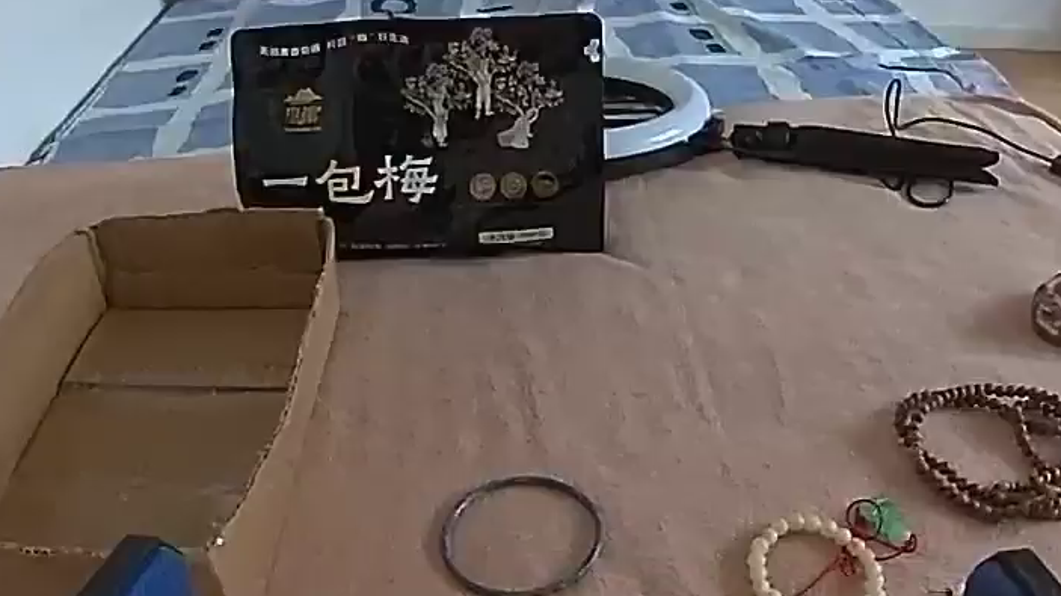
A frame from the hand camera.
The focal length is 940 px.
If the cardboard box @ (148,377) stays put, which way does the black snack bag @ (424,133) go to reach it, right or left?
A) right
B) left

B

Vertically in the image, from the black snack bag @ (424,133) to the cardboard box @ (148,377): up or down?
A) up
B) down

B

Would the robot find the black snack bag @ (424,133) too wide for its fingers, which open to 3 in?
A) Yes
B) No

A

